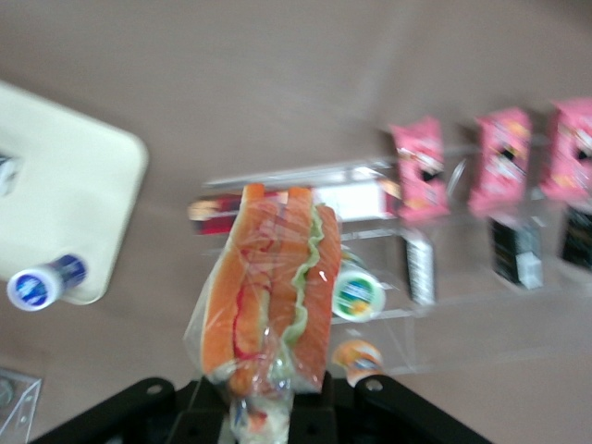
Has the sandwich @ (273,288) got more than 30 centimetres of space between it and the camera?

no

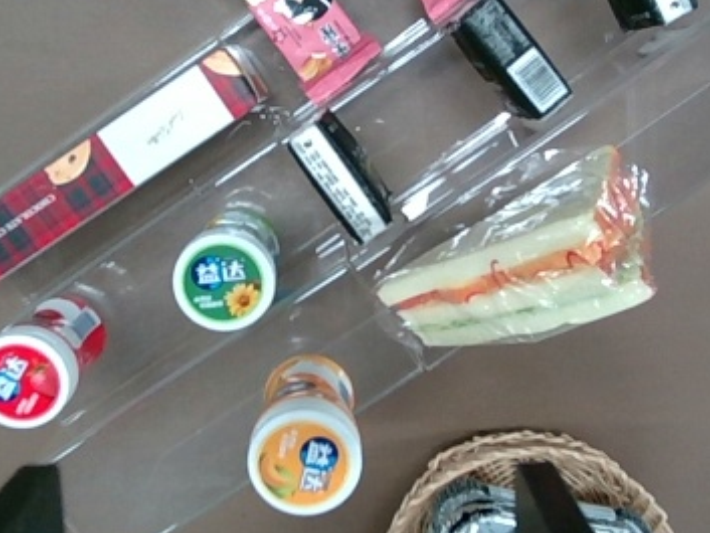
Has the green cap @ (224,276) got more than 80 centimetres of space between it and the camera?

no

